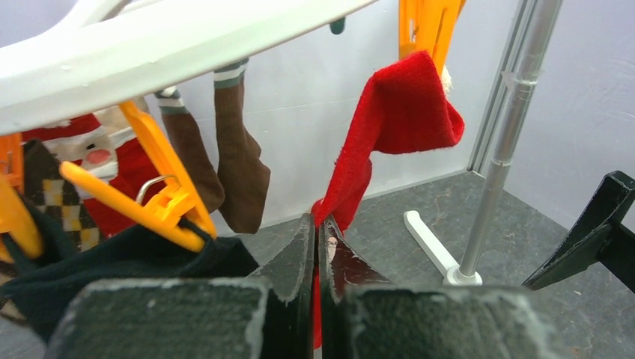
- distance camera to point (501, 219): 710 millimeters
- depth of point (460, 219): 706 millimeters
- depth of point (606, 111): 612 millimeters
